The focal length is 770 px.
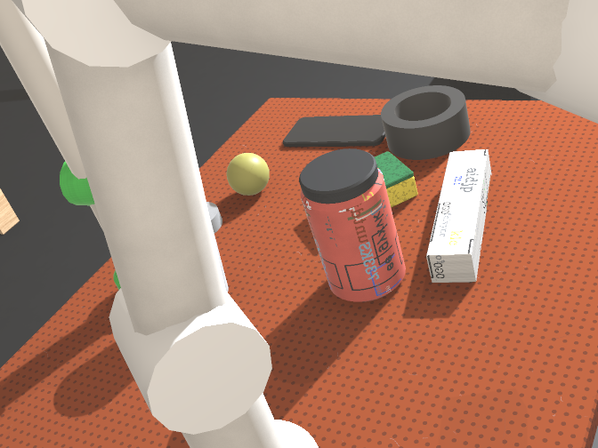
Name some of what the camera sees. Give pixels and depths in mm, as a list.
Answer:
- jar [352,224]: 734 mm
- box [460,218]: 807 mm
- phone [336,132]: 1096 mm

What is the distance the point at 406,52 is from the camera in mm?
337

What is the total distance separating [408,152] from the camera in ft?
3.257

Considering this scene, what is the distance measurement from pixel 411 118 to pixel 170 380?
66.5 cm

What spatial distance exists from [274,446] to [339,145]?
57.1 cm

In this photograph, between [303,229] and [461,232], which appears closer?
[461,232]

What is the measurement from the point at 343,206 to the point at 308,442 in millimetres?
221

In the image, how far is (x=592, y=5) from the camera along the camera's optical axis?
0.293 metres

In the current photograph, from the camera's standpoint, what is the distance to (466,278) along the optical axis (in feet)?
2.547

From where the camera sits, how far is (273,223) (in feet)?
3.163

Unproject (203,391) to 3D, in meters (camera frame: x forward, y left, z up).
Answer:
(0.499, 0.062, -0.109)

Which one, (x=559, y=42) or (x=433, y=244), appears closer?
(x=559, y=42)

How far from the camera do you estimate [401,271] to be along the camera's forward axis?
0.798 m

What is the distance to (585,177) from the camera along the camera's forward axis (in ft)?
2.845

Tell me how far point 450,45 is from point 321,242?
1.480 ft

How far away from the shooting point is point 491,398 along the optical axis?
65.4cm

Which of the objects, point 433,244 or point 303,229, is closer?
point 433,244

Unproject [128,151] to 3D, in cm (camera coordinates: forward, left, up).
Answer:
(42.5, 9.3, 4.0)
